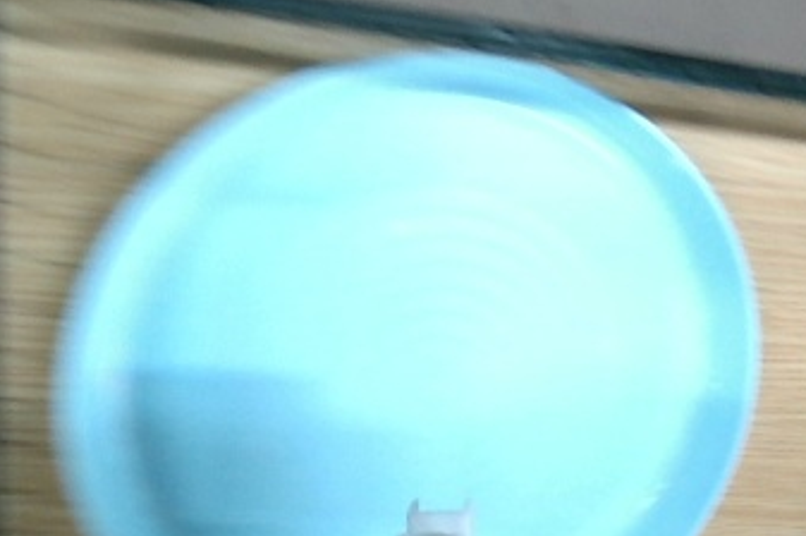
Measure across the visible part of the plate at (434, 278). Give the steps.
Real size ≈ 19.2 cm
Opposite edges: (56, 414), (753, 305)
Size in the image = √((753 - 56)² + (414 - 305)²) = 705 px
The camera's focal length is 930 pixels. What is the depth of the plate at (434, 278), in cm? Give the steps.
Depth = focal length · real size / size in the image = 930 · 19.2 / 705 = 25.3 cm
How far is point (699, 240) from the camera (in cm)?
26.9
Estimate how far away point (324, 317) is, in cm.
25.2
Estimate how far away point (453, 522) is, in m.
0.15
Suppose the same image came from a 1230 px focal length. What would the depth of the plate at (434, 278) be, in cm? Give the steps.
Depth = focal length · real size / size in the image = 1230 · 19.2 / 705 = 33.5 cm
